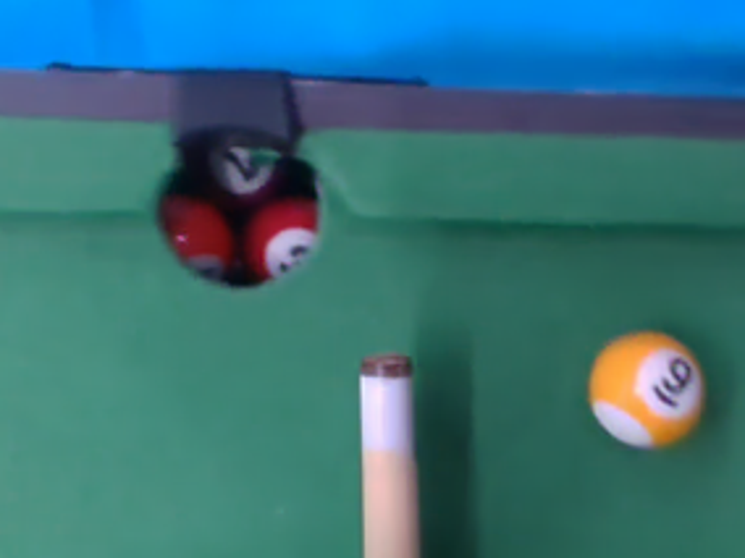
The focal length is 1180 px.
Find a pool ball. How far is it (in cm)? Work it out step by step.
Position in the image: (649, 378)
Endpoints: (588, 390), (701, 390)
Apparent span = 701 - 588 = 113 px
Real span ≈ 2.5 cm
Distance from the camera = focal length · real span / apparent span = 1180 · 2.5 / 113 = 26.1 cm
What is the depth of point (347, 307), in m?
0.272
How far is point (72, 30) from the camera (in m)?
0.303
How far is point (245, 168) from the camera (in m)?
0.284
